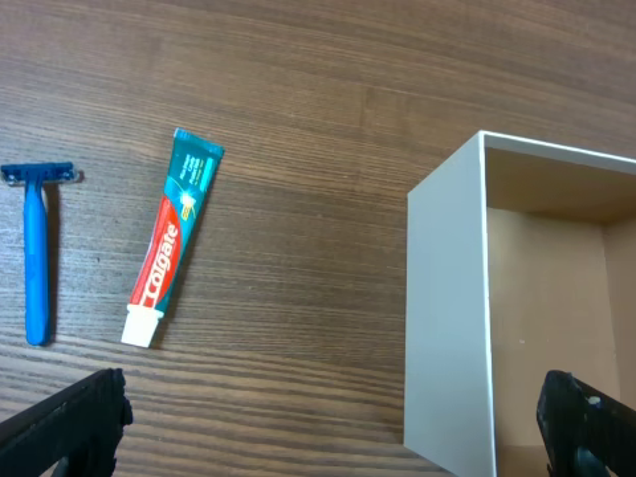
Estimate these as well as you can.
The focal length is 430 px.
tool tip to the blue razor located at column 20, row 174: 0.271 m
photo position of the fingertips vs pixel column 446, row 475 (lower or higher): Higher
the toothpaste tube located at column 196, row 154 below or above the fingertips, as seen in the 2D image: Above
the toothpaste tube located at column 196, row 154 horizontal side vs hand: Left
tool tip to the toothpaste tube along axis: 0.219 m
